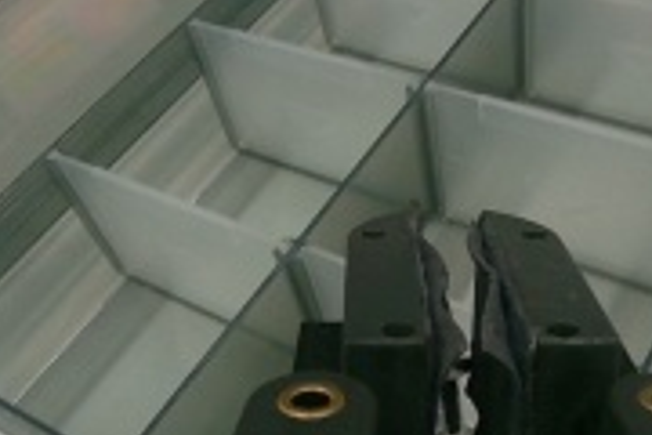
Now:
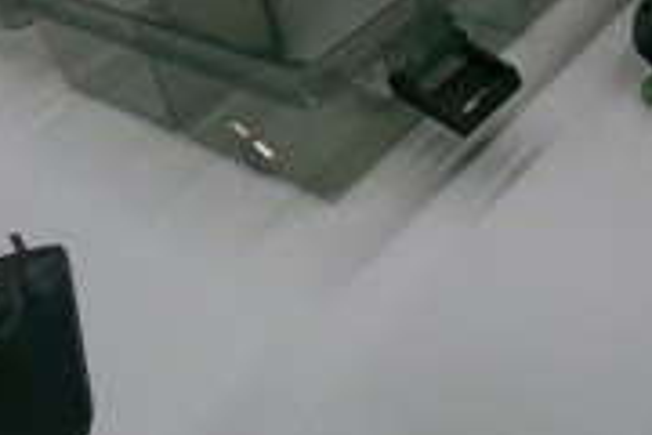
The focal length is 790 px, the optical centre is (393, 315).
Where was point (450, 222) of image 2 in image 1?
out of view
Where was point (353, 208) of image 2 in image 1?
out of view
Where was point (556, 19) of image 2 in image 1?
out of view
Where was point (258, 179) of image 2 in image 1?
out of view
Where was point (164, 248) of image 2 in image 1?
out of view
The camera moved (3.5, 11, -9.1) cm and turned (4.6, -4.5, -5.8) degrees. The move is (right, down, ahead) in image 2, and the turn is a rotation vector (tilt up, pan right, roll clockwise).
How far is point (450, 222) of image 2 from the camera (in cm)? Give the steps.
In image 1: out of view, so can't triangulate
Depth ≈ 20.4 cm
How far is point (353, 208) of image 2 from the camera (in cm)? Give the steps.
In image 1: out of view, so can't triangulate
Depth ≈ 21.3 cm
